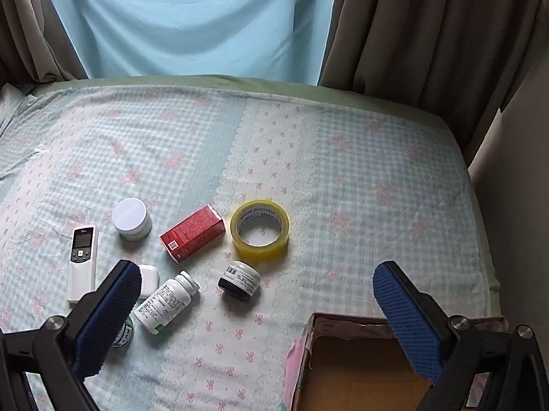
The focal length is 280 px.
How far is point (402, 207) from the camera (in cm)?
49.0
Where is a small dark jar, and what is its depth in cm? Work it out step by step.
Location: (239, 280)
Edge pixels: (225, 270), (256, 292)
Size in pixels = √((256 - 225)² + (292 - 270)²) = 38 px
Actual size ≈ 5.6 cm
Distance from the camera = focal length × actual size / size in pixels = 280 × 5.6 / 38 = 41.3 cm
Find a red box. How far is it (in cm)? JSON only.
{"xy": [192, 233], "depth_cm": 43.8}
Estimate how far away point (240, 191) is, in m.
0.530
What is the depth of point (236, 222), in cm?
45.0
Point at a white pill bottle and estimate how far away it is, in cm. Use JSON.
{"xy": [166, 301], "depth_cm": 36.3}
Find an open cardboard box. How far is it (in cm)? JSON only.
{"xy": [372, 381], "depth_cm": 30.6}
